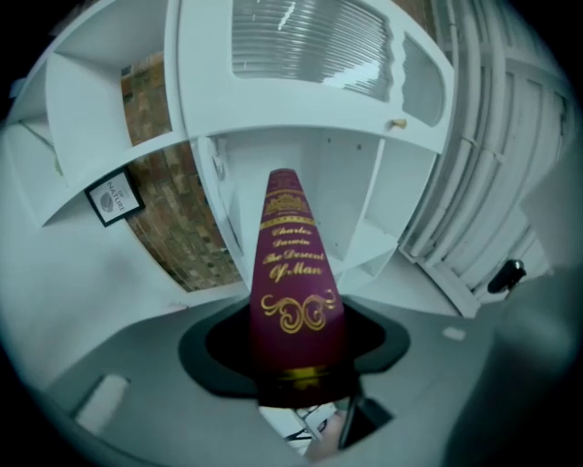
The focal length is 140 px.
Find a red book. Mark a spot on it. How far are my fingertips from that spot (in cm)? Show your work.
Where the fingertips would meet: at (302, 293), depth ≈ 11.0 cm
Red book: at (298, 326), depth ≈ 7.0 cm
Forward = object depth − fingertip depth = 7.0 − 11.0 = -4.0 cm
Right of the fingertips ≈ -0.5 cm
Down from the fingertips ≈ 0.3 cm
Total distance = √(forward² + right² + down²) = √((-4.0)² + (-0.5)² + 0.3²) = 4.0 cm
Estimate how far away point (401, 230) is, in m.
0.513
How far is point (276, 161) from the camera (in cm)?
41.1
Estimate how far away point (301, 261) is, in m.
0.096
